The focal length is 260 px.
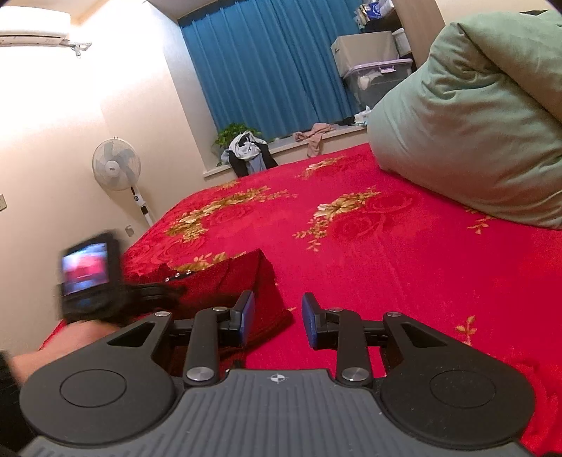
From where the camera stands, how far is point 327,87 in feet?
7.143

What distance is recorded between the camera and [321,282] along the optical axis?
18.12 inches

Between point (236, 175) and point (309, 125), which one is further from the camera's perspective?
point (309, 125)

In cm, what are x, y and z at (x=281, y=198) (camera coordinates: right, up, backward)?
(1.2, 13.7, -96.4)

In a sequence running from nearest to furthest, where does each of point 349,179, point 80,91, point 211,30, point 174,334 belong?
point 174,334 < point 349,179 < point 80,91 < point 211,30

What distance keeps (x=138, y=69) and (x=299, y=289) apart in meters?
2.276

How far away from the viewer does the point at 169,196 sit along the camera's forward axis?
6.926ft

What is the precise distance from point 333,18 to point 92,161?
99.05 inches

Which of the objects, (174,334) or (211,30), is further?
(211,30)

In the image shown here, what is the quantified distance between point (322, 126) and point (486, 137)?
168.9 cm

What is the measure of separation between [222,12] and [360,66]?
1602 millimetres

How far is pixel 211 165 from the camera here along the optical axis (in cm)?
215.6

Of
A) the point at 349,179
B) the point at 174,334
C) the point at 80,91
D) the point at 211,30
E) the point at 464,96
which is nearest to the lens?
the point at 174,334

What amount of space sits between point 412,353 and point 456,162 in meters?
0.567

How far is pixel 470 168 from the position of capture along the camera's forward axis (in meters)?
0.433

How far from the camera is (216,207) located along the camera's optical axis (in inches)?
45.60

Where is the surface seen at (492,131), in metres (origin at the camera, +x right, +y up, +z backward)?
(0.409, 0.201, -0.350)

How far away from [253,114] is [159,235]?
5.893 feet

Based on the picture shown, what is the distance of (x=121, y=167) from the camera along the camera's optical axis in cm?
174.0

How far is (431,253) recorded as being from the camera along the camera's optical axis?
0.424 metres

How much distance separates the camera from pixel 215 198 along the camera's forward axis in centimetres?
130.7

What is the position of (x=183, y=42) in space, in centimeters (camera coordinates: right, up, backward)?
(-97.9, 200.5, -205.1)

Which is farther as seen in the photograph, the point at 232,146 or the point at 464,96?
the point at 232,146
